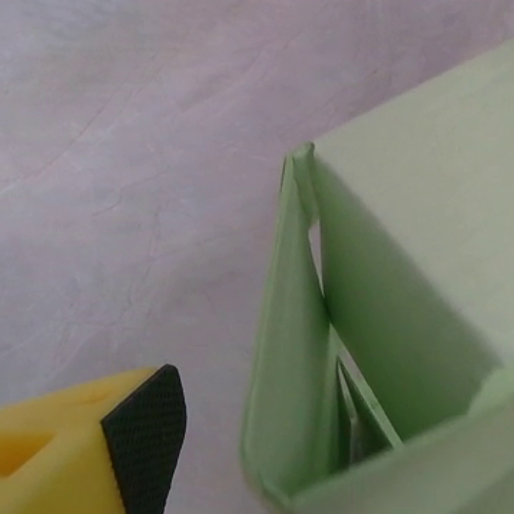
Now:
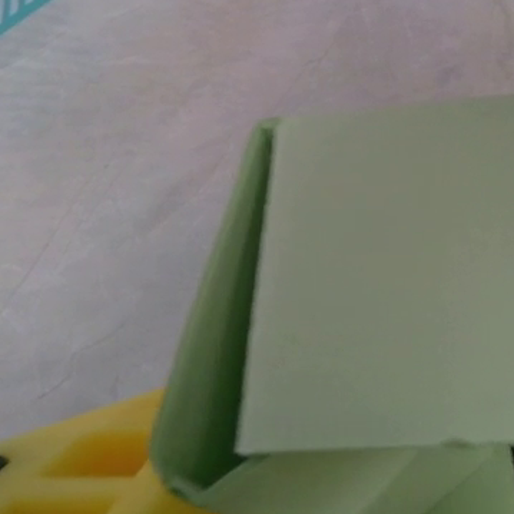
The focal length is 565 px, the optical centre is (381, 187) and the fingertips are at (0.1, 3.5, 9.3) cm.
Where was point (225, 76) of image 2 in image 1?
[260, 0]
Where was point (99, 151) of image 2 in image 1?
[147, 45]
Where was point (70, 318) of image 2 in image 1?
[121, 163]
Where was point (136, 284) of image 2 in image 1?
[178, 144]
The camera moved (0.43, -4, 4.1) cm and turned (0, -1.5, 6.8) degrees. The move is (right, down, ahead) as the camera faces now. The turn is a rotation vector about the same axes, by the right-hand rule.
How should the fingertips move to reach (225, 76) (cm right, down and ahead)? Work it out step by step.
Same point in image 1: (260, 0)
Lens distortion: small
Corrected for the turn = (260, 0) rotated by (0, 1.5, -6.8) degrees = (254, 16)
Shift in y = 16 - 76 = -60 px
Pixels from centre = 16 - 187 = -171 px
Depth = (focal length × move down - pixels from centre × move ahead) / shift = (565 × (-4) - (-171) × 4.1) / (-60) = (-2260 - (-701.1)) / (-60) = -1558.9 / (-60) = 26.0 cm
Right of the camera = (x - centre x) × depth / focal length = (225 - 381) × 26.0 / 565 = -7.2 cm
Down from the camera = (y - centre y) × depth / focal length = (76 - 187) × 26.0 / 565 = -5.1 cm
From the fingertips = (right, down, depth) - fingertips = (-7.2, -5.1, 26.0) - (0.1, 3.5, 9.3) = (-7.3, -8.6, 16.7) cm
Between the fingers? no
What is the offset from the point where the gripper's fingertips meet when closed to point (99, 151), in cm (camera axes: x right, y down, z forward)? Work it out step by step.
Same point in image 1: (147, 45)
Lens distortion: small
Corrected for the turn = (147, 45) rotated by (0, 1.5, -6.8) degrees = (149, 74)
Shift in y = 74 - 151 = -77 px
Pixels from centre = 74 - 187 = -113 px
Depth = (focal length × move down - pixels from centre × move ahead) / shift = (565 × (-4) - (-113) × 4.1) / (-77) = (-2260 - (-463.3)) / (-77) = -1796.7 / (-77) = 23.3 cm
Right of the camera = (x - centre x) × depth / focal length = (99 - 381) × 23.3 / 565 = -11.6 cm
Down from the camera = (y - centre y) × depth / focal length = (151 - 187) × 23.3 / 565 = -1.5 cm
From the fingertips = (right, down, depth) - fingertips = (-11.6, -1.5, 23.3) - (0.1, 3.5, 9.3) = (-11.7, -5.0, 14.0) cm
Between the fingers? no
